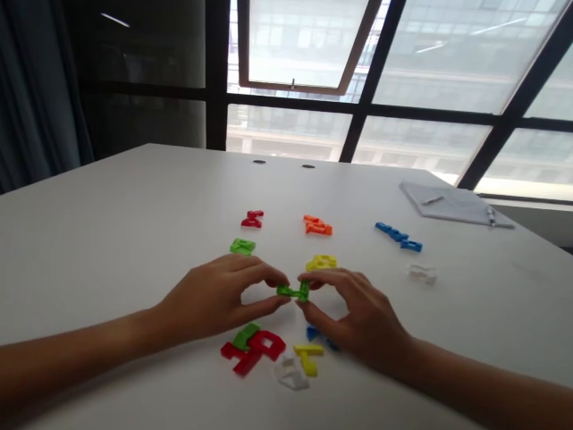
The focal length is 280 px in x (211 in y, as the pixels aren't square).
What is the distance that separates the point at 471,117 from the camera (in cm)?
171.2

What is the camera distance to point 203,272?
0.286 meters

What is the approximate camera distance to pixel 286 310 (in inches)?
14.70

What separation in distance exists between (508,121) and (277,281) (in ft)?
6.726

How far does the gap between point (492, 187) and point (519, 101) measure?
2.325 feet

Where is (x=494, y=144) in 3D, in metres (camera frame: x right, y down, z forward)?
(1.255, -0.576, 1.802)

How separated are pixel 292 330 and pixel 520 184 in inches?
95.18

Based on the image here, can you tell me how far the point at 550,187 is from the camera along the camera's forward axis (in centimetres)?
216.8

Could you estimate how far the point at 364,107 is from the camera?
154.8cm

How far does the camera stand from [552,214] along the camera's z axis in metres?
1.636

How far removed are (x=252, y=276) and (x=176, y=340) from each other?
102 millimetres

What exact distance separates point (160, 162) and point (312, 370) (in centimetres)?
87.5

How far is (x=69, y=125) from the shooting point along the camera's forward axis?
1.524 m

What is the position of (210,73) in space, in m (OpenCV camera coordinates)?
(-0.421, -1.039, 1.490)

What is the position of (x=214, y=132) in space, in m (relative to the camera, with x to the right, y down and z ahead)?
(-0.452, -0.675, 1.684)

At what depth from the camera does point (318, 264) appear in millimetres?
456

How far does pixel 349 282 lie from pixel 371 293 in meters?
0.030

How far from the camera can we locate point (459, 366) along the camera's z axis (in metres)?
0.273
